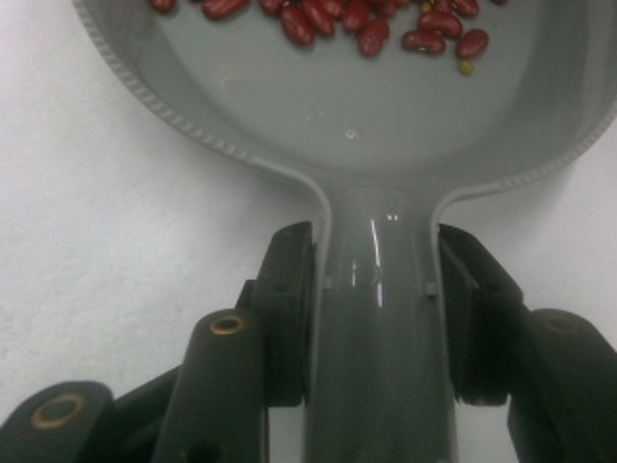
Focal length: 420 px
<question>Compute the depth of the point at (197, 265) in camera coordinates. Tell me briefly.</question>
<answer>Maybe 4.8 in.</answer>
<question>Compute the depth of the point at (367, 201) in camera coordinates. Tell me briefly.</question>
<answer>Maybe 3.7 in.</answer>
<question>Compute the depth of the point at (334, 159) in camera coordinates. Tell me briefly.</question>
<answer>Maybe 4.7 in.</answer>
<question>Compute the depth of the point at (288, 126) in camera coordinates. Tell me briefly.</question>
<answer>Maybe 4.8 in.</answer>
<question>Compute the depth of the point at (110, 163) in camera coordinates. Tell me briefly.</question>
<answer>Maybe 5.0 in.</answer>
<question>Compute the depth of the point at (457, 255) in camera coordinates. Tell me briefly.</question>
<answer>Maybe 3.3 in.</answer>
